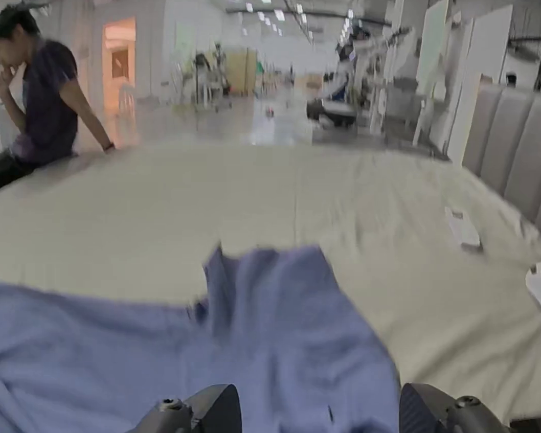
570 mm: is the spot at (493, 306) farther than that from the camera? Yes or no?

no

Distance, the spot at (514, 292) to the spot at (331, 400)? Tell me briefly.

roughly 399 mm

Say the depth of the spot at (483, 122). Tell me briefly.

About 822 mm.

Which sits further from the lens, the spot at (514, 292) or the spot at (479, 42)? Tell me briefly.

the spot at (479, 42)

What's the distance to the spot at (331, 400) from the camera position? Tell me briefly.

I'd say 245 mm.

